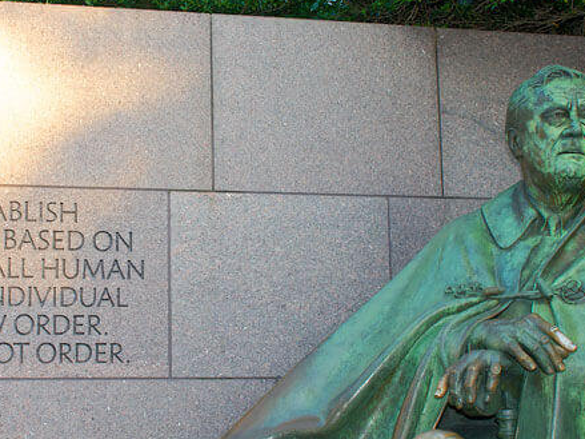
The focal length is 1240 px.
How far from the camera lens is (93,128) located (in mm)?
5920

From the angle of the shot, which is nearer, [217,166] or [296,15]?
[217,166]

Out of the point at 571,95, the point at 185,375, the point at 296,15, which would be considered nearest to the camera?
the point at 571,95

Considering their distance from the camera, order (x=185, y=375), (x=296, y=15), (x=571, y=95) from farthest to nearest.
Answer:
(x=296, y=15) > (x=185, y=375) > (x=571, y=95)

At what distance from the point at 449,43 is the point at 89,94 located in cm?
196

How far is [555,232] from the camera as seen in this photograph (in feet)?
15.7

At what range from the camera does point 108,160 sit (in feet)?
19.4

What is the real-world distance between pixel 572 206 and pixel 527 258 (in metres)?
0.25

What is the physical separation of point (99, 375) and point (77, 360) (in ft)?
0.39

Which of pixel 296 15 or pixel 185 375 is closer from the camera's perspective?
pixel 185 375

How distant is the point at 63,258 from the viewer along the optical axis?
572 cm

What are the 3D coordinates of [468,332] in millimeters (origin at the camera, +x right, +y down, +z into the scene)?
(608, 400, 4446)

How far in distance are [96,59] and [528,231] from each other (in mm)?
2338

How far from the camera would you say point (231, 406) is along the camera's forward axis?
5.83 metres

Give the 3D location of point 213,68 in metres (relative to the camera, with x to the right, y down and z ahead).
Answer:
(-0.40, -0.75, 6.18)

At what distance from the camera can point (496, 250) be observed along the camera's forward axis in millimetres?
4894

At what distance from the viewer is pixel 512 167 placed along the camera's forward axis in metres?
6.67

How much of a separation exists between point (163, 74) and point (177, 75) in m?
0.07

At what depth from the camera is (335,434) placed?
4.62 meters

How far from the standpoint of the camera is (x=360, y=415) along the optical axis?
4.64m

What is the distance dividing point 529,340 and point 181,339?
2.09 meters

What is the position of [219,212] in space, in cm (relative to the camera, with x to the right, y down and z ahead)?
(-36, -3, 603)
